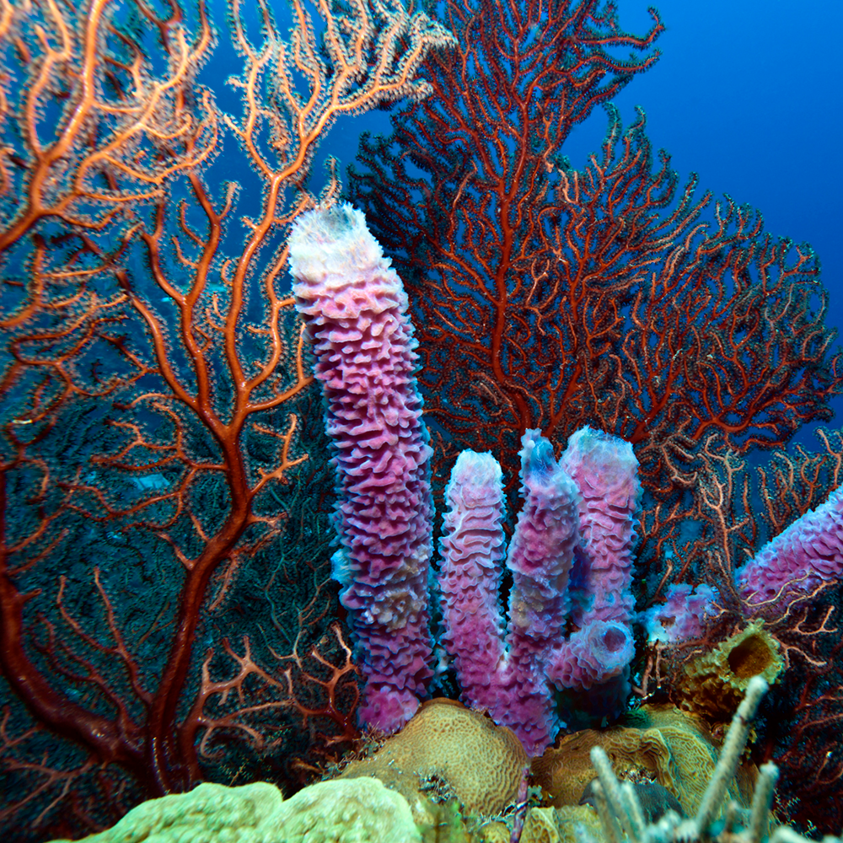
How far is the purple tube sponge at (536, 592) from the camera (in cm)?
65.3
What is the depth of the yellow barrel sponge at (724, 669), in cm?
68.5
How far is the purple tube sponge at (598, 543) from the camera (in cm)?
71.8
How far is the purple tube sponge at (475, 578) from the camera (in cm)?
66.8
